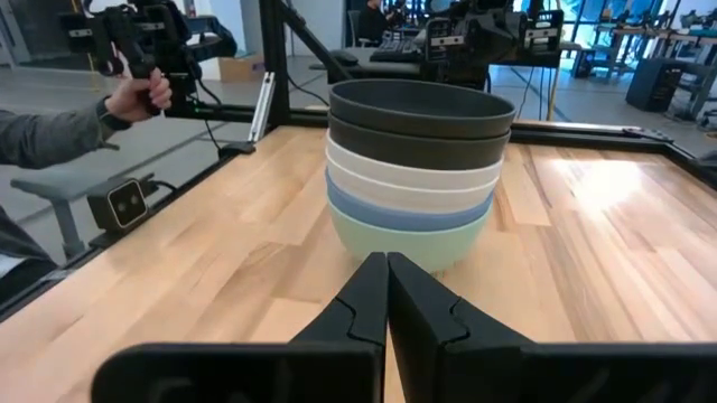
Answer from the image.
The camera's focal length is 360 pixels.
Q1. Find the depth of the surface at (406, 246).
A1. 26.6 centimetres.

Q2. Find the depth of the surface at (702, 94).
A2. 367.9 centimetres.

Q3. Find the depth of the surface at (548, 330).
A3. 28.6 centimetres.

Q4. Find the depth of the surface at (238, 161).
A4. 59.2 centimetres.

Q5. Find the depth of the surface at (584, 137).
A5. 67.7 centimetres.

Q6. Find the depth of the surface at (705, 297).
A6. 32.2 centimetres.

